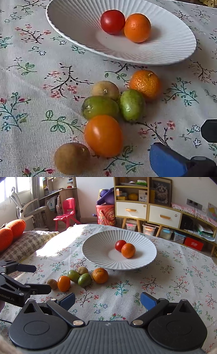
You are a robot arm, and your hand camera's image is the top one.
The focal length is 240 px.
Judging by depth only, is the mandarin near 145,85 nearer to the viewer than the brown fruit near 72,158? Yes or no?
no
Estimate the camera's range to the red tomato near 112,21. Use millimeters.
Roughly 329 millimeters from the viewpoint.
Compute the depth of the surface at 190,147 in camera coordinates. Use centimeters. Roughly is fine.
Around 22 centimeters.
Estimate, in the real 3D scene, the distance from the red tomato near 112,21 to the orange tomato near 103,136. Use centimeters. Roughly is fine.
The distance is about 20 centimeters.
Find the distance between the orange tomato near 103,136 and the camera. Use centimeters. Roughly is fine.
19 centimeters or so.
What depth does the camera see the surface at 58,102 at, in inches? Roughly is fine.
Roughly 9 inches.
